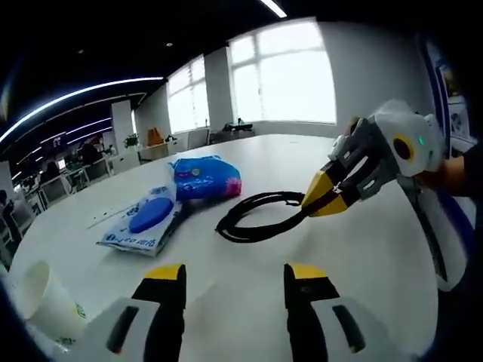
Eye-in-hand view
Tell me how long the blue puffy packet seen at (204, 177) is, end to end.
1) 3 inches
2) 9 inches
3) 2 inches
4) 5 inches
4)
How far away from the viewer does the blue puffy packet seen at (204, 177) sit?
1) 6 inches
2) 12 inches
2)
